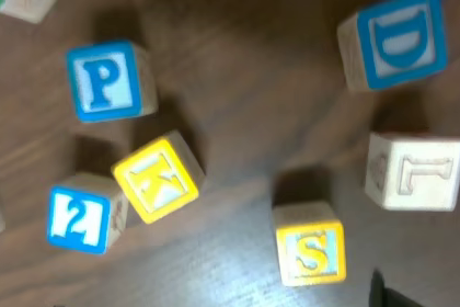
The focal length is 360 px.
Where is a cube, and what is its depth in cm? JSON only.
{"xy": [112, 82], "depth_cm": 15.1}
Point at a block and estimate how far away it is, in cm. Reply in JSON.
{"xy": [392, 34], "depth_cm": 13.6}
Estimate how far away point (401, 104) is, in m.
0.173
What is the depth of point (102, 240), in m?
0.173
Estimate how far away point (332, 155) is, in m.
0.182
